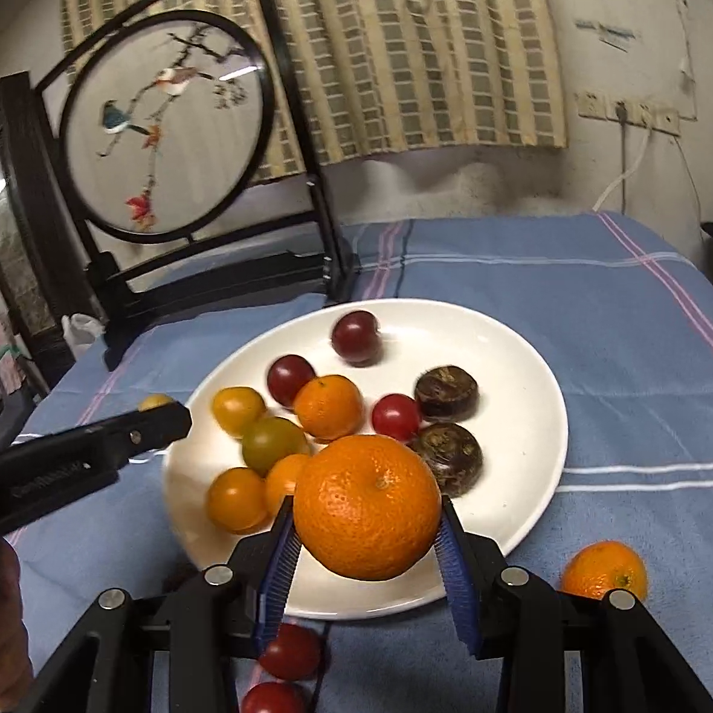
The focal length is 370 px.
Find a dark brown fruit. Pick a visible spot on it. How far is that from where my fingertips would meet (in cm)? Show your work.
Where the fingertips would meet: pixel (371, 513), depth ≈ 12.9 cm
Dark brown fruit: pixel (448, 448), depth ≈ 19.5 cm
Forward = object depth − fingertip depth = 19.5 − 12.9 = 6.6 cm
Right of the fingertips ≈ 4.2 cm
Down from the fingertips ≈ -1.6 cm
Distance = √(forward² + right² + down²) = √(6.6² + 4.2² + (-1.6)²) = 8.0 cm
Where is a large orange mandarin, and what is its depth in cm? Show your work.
Position in the image: (367, 497)
Edge pixels: (293, 507), (440, 507)
Apparent size = 440 − 293 = 147 px
Actual size ≈ 4.1 cm
Distance from the camera = focal length × actual size / apparent size = 370 × 4.1 / 147 = 10.3 cm
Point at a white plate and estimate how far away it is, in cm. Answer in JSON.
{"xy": [518, 423], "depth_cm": 21.7}
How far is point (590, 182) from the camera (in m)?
0.753
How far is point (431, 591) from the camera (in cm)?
13.5
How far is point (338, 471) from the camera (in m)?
0.101
